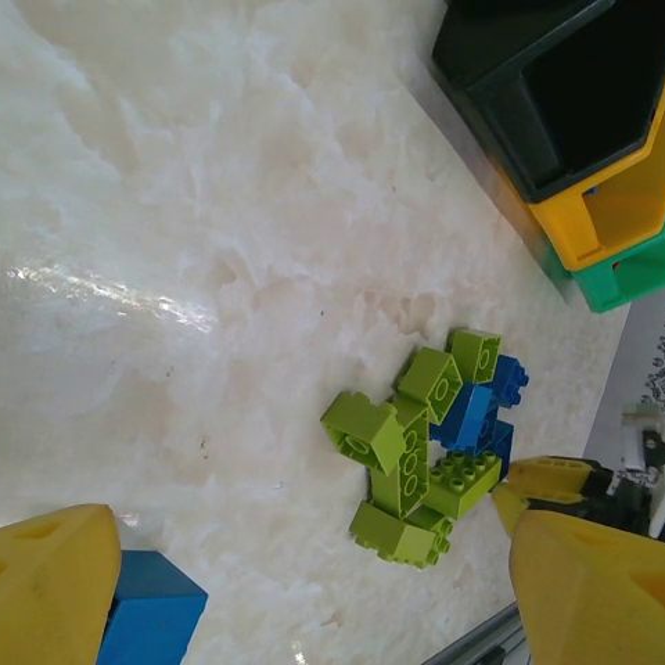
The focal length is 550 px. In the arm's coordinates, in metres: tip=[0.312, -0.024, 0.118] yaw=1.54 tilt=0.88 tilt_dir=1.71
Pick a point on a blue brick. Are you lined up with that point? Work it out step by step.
Blue brick: at (148, 615)
Where the gripper would land, going straight down: (39, 379)
Offset right in the image ≈ 0.009 m
Offset up in the image ≈ -0.076 m
Image right, in the arm's axes = (cos(yaw), sin(yaw)) = (cos(1.54), sin(1.54)) = (0.031, 1.000)
Image up, in the arm's axes = (-sin(yaw), cos(yaw)) = (-1.000, 0.031)
Move = offset right × image right + offset up × image up = 0.009 × (0.031, 1.000) + (-0.076) × (-1.000, 0.031) = (0.076, 0.007) m
Goal = tip + move = (0.312, -0.024) + (0.076, 0.007) = (0.388, -0.017) m
Length of the move = √(0.076² + 0.007²) = 0.076 m
Lined up (within 0.02 m)? 0.076 ≥ 0.02, so no
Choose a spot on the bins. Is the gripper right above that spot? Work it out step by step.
Bins: at (632, 196)
Where the gripper would land, going straight down: (39, 379)
Offset right in the image ≈ 0.412 m
Offset up in the image ≈ 0.034 m
Image right, in the arm's axes = (cos(yaw), sin(yaw)) = (cos(1.54), sin(1.54)) = (0.031, 1.000)
Image up, in the arm's axes = (-sin(yaw), cos(yaw)) = (-1.000, 0.031)
Move = offset right × image right + offset up × image up = 0.412 × (0.031, 1.000) + 0.034 × (-1.000, 0.031) = (-0.021, 0.413) m
Goal = tip + move = (0.312, -0.024) + (-0.021, 0.413) = (0.291, 0.389) m
Length of the move = √((-0.021)² + 0.413²) = 0.414 m
Lined up (within 0.02 m)? 0.414 ≥ 0.02, so no
